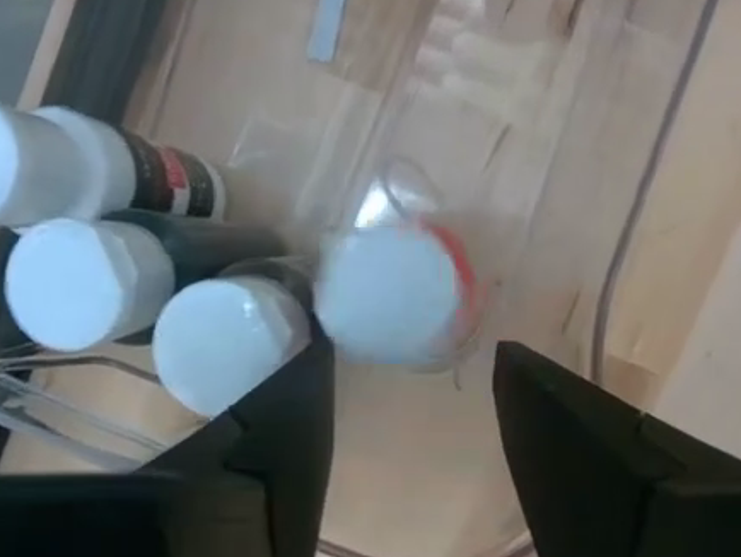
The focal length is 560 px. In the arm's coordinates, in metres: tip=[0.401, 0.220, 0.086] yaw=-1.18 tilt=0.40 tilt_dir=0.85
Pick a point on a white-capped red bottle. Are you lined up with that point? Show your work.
White-capped red bottle: at (398, 296)
Spot straight below the gripper: (428, 364)
Gap right in the picture ≈ -0.004 m
Gap up in the picture ≈ 0.015 m
Picture right, in the arm's axes = (cos(yaw), sin(yaw)) = (cos(-1.18), sin(-1.18)) = (0.381, -0.925)
Picture up, in the arm's axes = (-sin(yaw), cos(yaw)) = (0.925, 0.381)
Move = gap right · picture right + gap up · picture up = -0.004 · (0.381, -0.925) + 0.015 · (0.925, 0.381) = (0.012, 0.009) m
Target = tip + move = (0.401, 0.220) + (0.012, 0.009) = (0.413, 0.229) m
Distance to move = √(0.012² + 0.009²) = 0.015 m
Lined up (within 0.02 m)? 0.015 < 0.02, so yes
